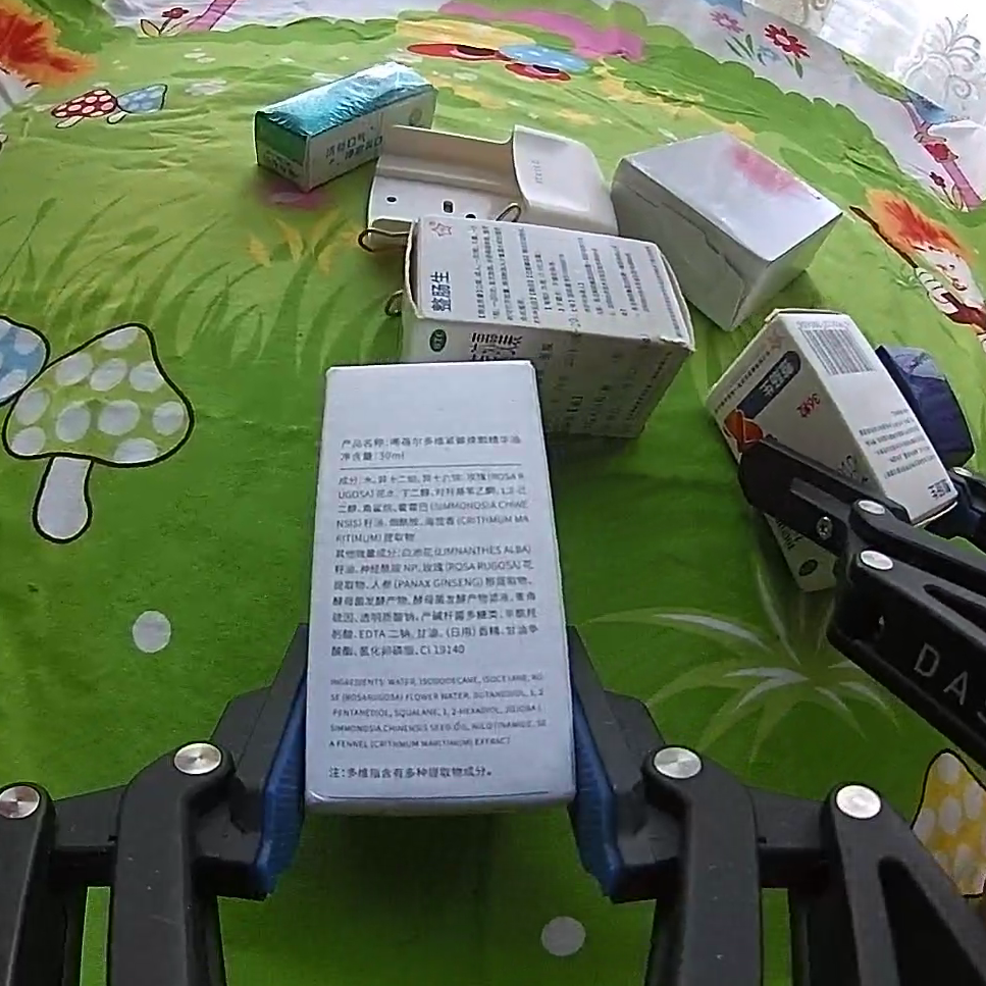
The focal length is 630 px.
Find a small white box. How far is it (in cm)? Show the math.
Position in the image: (435, 597)
Endpoints: (311, 588), (560, 586)
Apparent span = sqrt((560 - 311)**2 + (588 - 586)**2) = 249 px
Physical span ~ 4.1 cm
Distance = focal length * physical span / apparent span = 630 * 4.1 / 249 = 10.4 cm
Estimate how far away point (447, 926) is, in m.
0.105
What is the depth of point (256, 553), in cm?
14.1
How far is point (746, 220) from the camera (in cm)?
18.4
